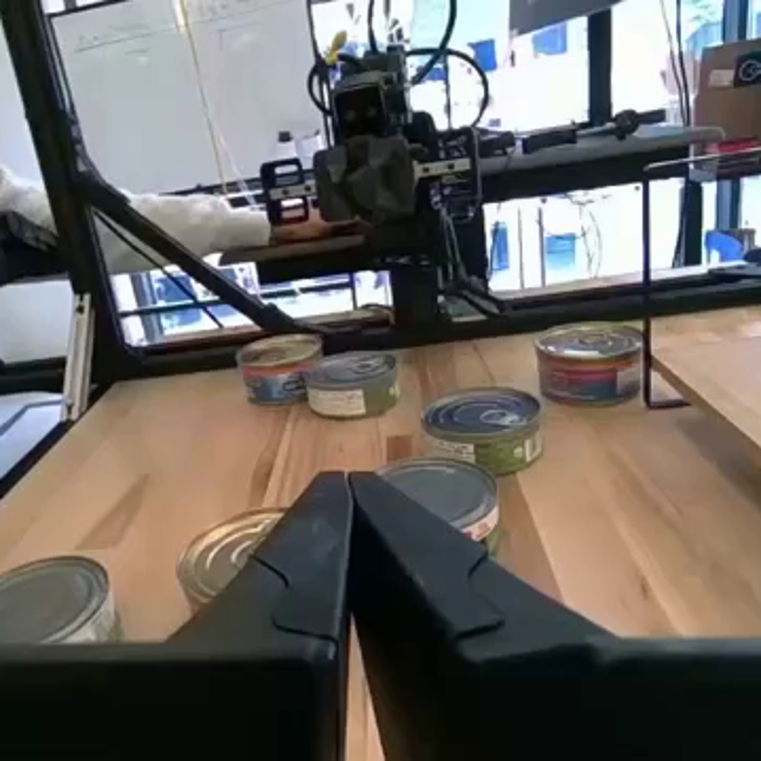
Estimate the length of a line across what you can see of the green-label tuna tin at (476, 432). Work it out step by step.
Physical size ≈ 7.3 cm
Edge pixels: (425, 432), (537, 432)
Apparent size = 537 - 425 = 112 px
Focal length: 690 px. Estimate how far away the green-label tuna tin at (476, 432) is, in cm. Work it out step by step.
Distance = focal length * physical size / apparent size = 690 * 7.3 / 112 = 45.0 cm
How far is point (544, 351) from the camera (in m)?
0.549
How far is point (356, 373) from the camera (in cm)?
59.7
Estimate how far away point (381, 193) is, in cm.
53.5
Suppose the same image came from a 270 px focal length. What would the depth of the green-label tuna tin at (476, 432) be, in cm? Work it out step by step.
Distance = focal length * physical size / apparent size = 270 * 7.3 / 112 = 17.6 cm
